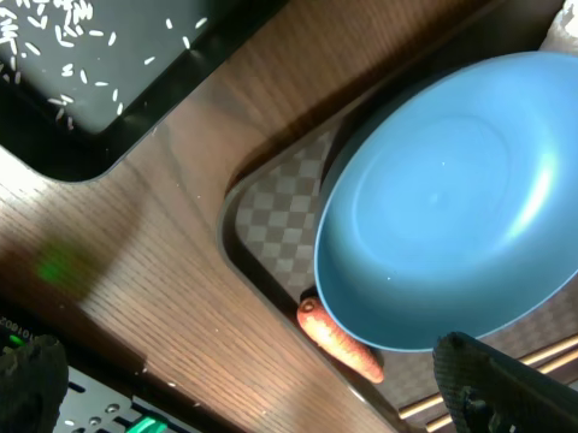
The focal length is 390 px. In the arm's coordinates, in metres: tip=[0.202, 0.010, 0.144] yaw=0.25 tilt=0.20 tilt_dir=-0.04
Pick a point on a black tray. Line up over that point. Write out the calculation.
Black tray: at (71, 155)
Where the gripper would land: (195, 148)
Error right in the image ≈ -0.064 m
Error up in the image ≈ 0.005 m
Image right, in the arm's axes = (cos(yaw), sin(yaw)) = (cos(0.25), sin(0.25)) = (0.969, 0.247)
Image up, in the arm's axes = (-sin(yaw), cos(yaw)) = (-0.247, 0.969)
Move = error right × image right + error up × image up = -0.064 × (0.969, 0.247) + 0.005 × (-0.247, 0.969) = (-0.063, -0.011) m
New position = tip + move = (0.202, 0.010) + (-0.063, -0.011) = (0.139, -0.001) m
Length of the move = √((-0.063)² + (-0.011)²) = 0.064 m
Already lined up (within 0.02 m)? 0.064 ≥ 0.02, so no
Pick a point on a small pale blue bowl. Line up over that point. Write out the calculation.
Small pale blue bowl: at (476, 194)
Where the gripper would land: (195, 148)
Error right in the image ≈ 0.192 m
Error up in the image ≈ -0.042 m
Image right, in the arm's axes = (cos(yaw), sin(yaw)) = (cos(0.25), sin(0.25)) = (0.969, 0.247)
Image up, in the arm's axes = (-sin(yaw), cos(yaw)) = (-0.247, 0.969)
Move = error right × image right + error up × image up = 0.192 × (0.969, 0.247) + (-0.042) × (-0.247, 0.969) = (0.196, 0.007) m
New position = tip + move = (0.202, 0.010) + (0.196, 0.007) = (0.398, 0.017) m
Length of the move = √(0.196² + 0.007²) = 0.196 m
Already lined up (within 0.02 m)? 0.196 ≥ 0.02, so no
